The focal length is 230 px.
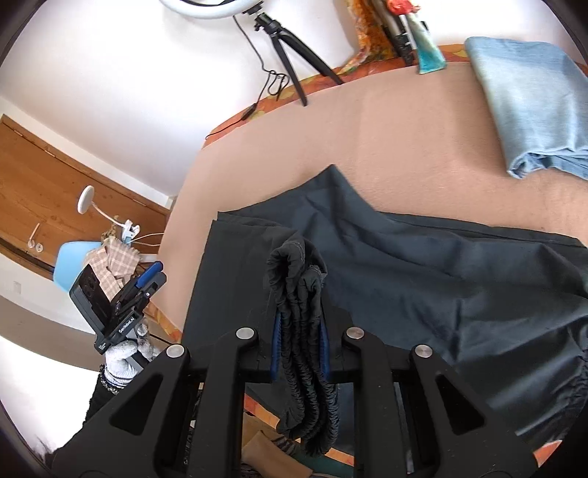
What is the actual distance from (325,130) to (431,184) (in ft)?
0.681

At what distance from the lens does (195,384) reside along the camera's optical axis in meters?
0.061

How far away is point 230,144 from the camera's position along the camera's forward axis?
56.0 cm

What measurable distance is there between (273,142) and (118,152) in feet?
3.042

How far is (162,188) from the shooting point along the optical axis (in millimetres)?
1199

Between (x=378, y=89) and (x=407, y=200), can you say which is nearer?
(x=407, y=200)

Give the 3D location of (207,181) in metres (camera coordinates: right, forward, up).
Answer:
(-0.233, 0.569, 0.138)

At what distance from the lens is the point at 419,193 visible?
226 millimetres

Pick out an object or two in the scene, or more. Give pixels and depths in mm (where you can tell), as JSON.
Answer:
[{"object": "folded light blue denim garment", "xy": [529, 110]}, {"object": "grey knitted glove", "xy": [125, 362], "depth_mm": 189}]

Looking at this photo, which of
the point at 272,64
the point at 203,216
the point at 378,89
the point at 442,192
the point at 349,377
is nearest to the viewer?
the point at 349,377

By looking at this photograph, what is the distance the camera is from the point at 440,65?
243 millimetres

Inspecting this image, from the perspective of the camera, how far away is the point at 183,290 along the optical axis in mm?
470

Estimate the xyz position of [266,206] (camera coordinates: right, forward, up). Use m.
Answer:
(-0.044, 0.356, 0.043)

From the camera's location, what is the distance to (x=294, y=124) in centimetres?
41.8

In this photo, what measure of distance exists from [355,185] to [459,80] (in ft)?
0.864

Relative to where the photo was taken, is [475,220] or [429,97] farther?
[429,97]

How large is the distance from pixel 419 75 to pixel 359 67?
142mm

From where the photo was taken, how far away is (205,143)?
692 millimetres
